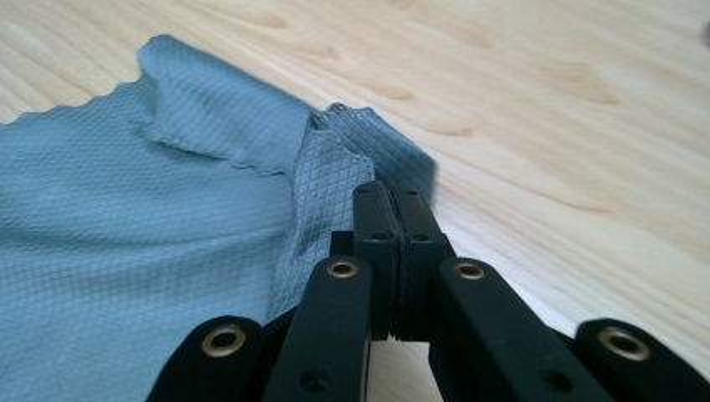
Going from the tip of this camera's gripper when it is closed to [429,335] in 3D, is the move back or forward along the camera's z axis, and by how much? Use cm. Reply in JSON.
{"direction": "back", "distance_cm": 3.1}

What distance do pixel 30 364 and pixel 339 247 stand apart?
0.383 ft

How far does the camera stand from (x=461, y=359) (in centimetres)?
6.3

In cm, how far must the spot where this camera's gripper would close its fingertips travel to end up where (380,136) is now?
4.6

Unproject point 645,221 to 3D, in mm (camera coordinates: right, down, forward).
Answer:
(119, 8, 147)

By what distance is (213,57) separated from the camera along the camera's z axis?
17.7 cm

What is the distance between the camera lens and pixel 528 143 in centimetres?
16.5

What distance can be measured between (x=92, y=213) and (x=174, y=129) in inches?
1.92

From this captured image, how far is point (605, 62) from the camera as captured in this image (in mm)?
189

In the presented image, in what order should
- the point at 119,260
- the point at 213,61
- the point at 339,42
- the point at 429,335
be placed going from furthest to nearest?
the point at 339,42
the point at 213,61
the point at 119,260
the point at 429,335

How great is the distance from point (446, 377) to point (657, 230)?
130 mm

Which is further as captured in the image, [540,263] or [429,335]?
[540,263]

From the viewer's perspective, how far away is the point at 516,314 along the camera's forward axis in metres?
0.06

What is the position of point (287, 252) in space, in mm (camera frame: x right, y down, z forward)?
(-23, 17, 124)

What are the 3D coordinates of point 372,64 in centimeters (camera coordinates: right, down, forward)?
(1.0, -7.1, 18.7)

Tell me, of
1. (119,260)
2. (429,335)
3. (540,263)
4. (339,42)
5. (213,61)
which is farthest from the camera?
(339,42)

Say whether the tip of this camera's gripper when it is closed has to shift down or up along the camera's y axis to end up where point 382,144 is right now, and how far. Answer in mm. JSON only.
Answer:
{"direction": "up", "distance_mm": 30}

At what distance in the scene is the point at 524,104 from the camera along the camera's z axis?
175 millimetres

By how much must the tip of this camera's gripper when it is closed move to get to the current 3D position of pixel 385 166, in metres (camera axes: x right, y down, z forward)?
(0.003, -0.022, 0.027)

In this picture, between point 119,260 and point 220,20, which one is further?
point 220,20

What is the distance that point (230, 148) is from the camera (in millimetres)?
160

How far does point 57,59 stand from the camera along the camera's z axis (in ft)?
0.62

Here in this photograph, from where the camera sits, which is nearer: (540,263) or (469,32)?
(540,263)

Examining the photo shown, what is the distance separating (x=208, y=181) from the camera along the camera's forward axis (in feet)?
0.49

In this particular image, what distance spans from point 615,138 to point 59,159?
0.818ft

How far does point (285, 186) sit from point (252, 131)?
0.03 meters

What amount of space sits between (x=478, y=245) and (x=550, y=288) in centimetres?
3.0
